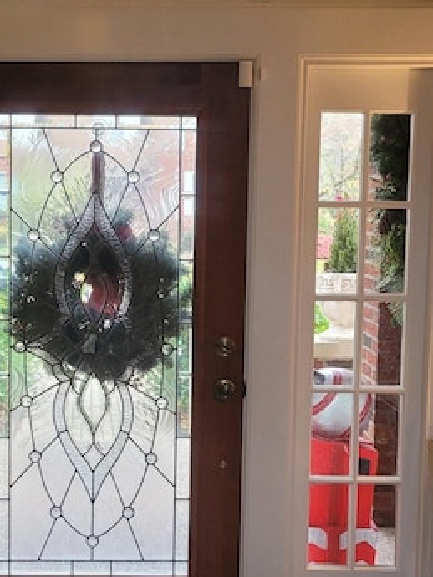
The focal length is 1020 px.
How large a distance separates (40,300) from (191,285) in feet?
1.76

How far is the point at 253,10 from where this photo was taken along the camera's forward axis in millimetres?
3556

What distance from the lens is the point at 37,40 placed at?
3.45 m

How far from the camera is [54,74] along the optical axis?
3500mm

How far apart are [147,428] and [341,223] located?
3.30 ft

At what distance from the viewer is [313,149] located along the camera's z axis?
12.0 ft

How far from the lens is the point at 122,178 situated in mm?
3575

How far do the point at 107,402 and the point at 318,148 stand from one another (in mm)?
1167

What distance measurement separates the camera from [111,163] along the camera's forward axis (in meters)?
3.57

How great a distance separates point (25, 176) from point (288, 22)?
3.44 ft

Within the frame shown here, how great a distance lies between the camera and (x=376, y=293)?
3.74 metres

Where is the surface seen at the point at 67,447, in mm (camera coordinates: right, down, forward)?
(-531, 567, 3599)

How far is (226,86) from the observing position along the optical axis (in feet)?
11.7

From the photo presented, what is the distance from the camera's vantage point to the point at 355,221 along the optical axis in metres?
3.72

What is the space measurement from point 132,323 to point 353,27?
128 centimetres

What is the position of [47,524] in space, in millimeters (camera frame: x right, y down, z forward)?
(-605, 846, 3612)

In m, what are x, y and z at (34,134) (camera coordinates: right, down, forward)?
(-0.64, -0.54, 3.53)

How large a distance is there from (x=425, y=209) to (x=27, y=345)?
1487mm
